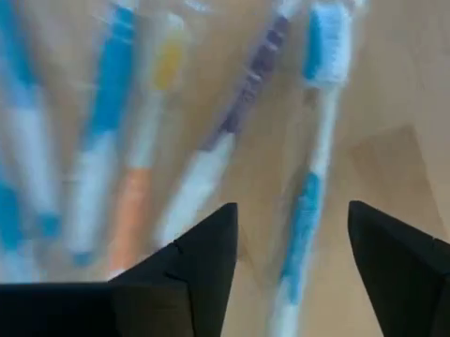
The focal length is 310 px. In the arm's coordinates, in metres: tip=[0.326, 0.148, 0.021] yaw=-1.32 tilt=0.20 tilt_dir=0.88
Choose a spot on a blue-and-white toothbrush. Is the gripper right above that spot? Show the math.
Blue-and-white toothbrush: at (29, 120)
Spot straight below the gripper: (301, 194)
Error right in the picture ≈ -0.120 m
Error up in the picture ≈ 0.033 m
Picture right, in the arm's axes = (cos(yaw), sin(yaw)) = (cos(-1.32), sin(-1.32)) = (0.248, -0.969)
Picture up, in the arm's axes = (-sin(yaw), cos(yaw)) = (0.969, 0.248)
Move = error right * picture right + error up * picture up = -0.120 * (0.248, -0.969) + 0.033 * (0.969, 0.248) = (0.002, 0.124) m
New position = tip + move = (0.326, 0.148) + (0.002, 0.124) = (0.328, 0.272) m
Distance to move = sqrt(0.002^2 + 0.124^2) = 0.124 m
Lined up (within 0.02 m)? 0.124 >= 0.02, so no
